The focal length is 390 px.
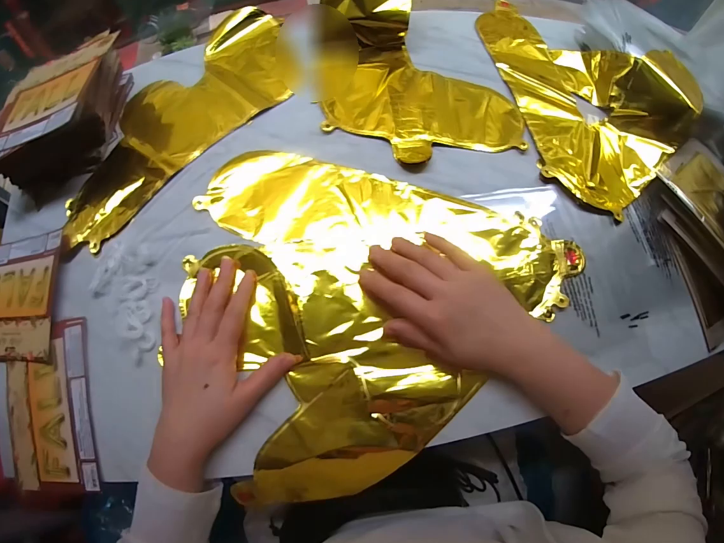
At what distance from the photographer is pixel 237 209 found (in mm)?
412

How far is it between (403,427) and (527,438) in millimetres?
446

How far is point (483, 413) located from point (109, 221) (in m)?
0.474

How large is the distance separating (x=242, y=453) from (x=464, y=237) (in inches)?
12.08

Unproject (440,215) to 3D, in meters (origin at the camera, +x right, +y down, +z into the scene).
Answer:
(0.081, -0.059, 0.403)

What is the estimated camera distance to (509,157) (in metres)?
0.430

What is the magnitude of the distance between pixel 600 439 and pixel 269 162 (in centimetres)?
44.5

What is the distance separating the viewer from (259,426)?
13.33 inches

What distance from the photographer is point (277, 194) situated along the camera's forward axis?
41.7cm

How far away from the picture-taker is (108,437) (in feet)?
1.093

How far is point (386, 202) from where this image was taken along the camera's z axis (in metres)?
0.412

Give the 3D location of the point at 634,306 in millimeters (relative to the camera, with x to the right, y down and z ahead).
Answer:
(312, 32, 371)

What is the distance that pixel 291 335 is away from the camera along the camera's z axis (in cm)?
36.1

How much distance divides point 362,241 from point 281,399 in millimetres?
175

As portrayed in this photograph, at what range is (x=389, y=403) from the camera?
346 mm

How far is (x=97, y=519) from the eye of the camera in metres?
0.617

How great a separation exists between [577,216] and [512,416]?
242 millimetres

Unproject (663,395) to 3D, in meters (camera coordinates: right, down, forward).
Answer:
(0.504, 0.193, 0.488)
